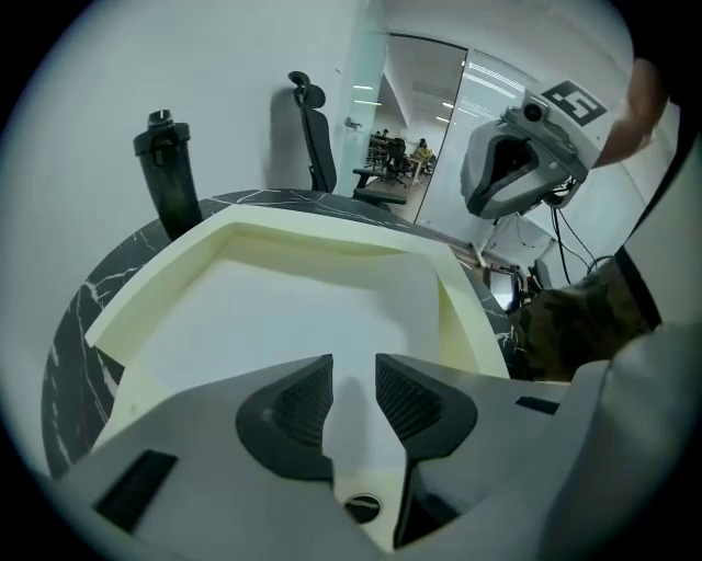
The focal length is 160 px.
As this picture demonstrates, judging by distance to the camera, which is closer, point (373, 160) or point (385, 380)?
point (385, 380)

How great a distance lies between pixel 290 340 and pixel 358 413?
0.289ft

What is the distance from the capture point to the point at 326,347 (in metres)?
0.147

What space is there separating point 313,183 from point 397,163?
3.477 m

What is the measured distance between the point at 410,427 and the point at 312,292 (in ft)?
0.520

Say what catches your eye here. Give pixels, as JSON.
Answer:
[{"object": "black bottle", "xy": [171, 180]}]

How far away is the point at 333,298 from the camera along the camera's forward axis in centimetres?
18.7

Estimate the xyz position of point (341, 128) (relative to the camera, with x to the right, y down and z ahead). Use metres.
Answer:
(-0.088, -1.239, 1.080)

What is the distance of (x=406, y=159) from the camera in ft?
11.027

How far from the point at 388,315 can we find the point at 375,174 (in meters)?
1.163

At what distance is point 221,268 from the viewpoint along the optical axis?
18.6cm

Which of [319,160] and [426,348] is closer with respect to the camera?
[426,348]

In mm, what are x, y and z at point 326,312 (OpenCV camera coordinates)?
(-28, 36, 173)

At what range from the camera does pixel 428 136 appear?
123.94 inches

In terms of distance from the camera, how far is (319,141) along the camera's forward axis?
0.648 meters

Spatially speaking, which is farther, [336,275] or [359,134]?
[359,134]

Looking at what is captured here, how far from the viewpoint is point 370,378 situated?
13.3 centimetres

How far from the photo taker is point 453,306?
0.126 m
